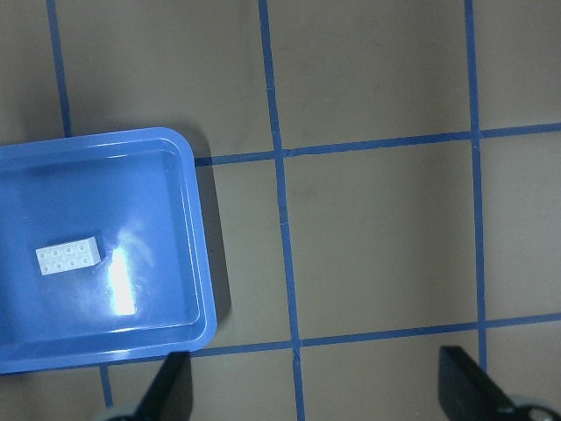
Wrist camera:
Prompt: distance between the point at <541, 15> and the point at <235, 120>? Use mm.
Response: 382 mm.

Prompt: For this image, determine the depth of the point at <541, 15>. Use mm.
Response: 477 mm.

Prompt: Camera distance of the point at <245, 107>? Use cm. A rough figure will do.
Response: 49 cm.

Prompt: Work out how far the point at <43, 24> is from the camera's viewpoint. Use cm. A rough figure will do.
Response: 47 cm.

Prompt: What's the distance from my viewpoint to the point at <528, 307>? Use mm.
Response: 518 mm.

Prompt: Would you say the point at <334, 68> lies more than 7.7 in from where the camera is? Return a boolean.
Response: True

